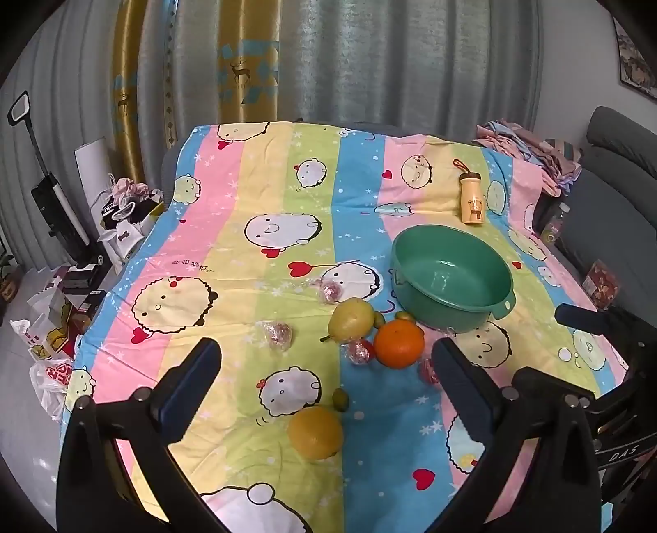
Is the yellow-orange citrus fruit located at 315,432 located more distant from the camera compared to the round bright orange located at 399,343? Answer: Nope
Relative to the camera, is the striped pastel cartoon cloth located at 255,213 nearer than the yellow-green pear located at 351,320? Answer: Nope
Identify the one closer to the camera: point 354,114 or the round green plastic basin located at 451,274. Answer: The round green plastic basin located at 451,274
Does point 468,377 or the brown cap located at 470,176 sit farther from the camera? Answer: The brown cap located at 470,176
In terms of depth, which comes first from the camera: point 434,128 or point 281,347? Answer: Point 281,347
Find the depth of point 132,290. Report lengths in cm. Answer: 34.9 cm
